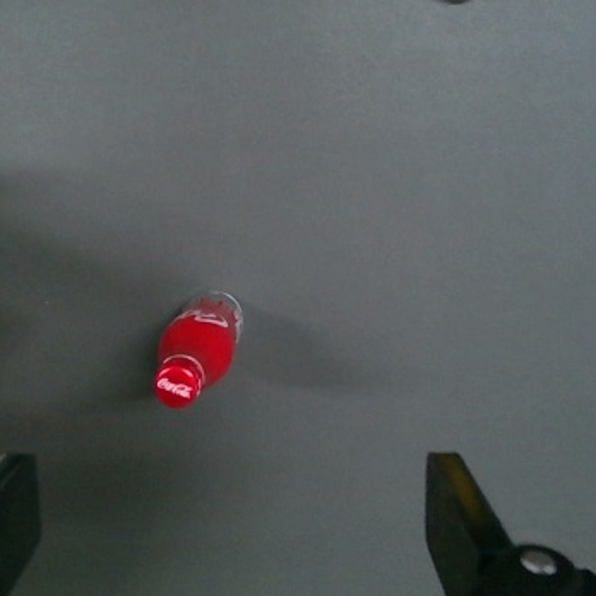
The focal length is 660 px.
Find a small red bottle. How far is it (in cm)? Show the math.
Location: (199, 341)
Edge pixels: (161, 338), (231, 361)
Size in pixels = √((231 − 161)² + (361 − 338)²) = 74 px
Actual size ≈ 5.1 cm
Depth = focal length × actual size / size in pixels = 660 × 5.1 / 74 = 45.5 cm
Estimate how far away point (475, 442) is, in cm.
59.4
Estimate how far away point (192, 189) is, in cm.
57.5
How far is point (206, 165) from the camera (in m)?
0.572
